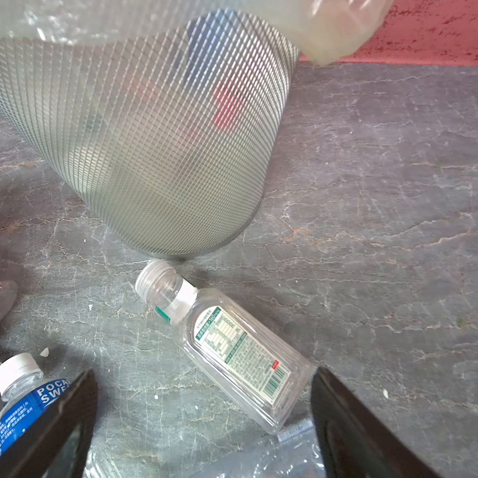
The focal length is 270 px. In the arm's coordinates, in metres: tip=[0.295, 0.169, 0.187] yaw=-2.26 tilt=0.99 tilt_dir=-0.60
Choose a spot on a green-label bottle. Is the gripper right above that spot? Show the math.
Green-label bottle: at (236, 355)
Spot straight below the gripper: (221, 389)
Offset right in the image ≈ 0.013 m
Offset up in the image ≈ 0.021 m
Image right, in the arm's axes = (cos(yaw), sin(yaw)) = (cos(-2.26), sin(-2.26)) = (-0.636, -0.772)
Image up, in the arm's axes = (-sin(yaw), cos(yaw)) = (0.772, -0.636)
Move = offset right × image right + offset up × image up = 0.013 × (-0.636, -0.772) + 0.021 × (0.772, -0.636) = (0.008, -0.023) m
New position = tip + move = (0.295, 0.169) + (0.008, -0.023) = (0.303, 0.146) m
Distance to move = √(0.008² + (-0.023)²) = 0.024 m
Lined up (within 0.02 m)? 0.024 ≥ 0.02, so no
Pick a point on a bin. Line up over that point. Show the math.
Bin: at (153, 144)
Spot straight below the gripper: (221, 389)
Offset right in the image ≈ -0.024 m
Offset up in the image ≈ 0.112 m
Image right, in the arm's axes = (cos(yaw), sin(yaw)) = (cos(-2.26), sin(-2.26)) = (-0.636, -0.772)
Image up, in the arm's axes = (-sin(yaw), cos(yaw)) = (0.772, -0.636)
Move = offset right × image right + offset up × image up = -0.024 × (-0.636, -0.772) + 0.112 × (0.772, -0.636) = (0.102, -0.053) m
New position = tip + move = (0.295, 0.169) + (0.102, -0.053) = (0.397, 0.116) m
Distance to move = √(0.102² + (-0.053)²) = 0.115 m
Already lined up (within 0.02 m)? 0.115 ≥ 0.02, so no
